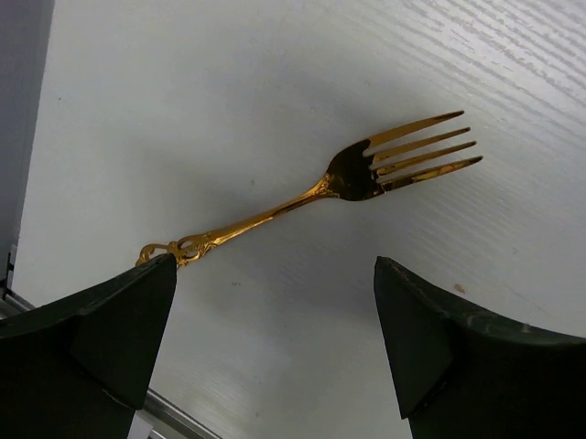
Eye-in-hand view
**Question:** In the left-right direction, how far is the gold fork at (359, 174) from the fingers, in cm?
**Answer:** 3.9 cm to the right.

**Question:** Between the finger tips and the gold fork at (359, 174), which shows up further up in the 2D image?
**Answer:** The gold fork at (359, 174).

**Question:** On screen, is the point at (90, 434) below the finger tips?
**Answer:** Yes.

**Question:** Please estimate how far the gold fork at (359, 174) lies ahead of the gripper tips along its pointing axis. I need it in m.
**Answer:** 0.041 m.

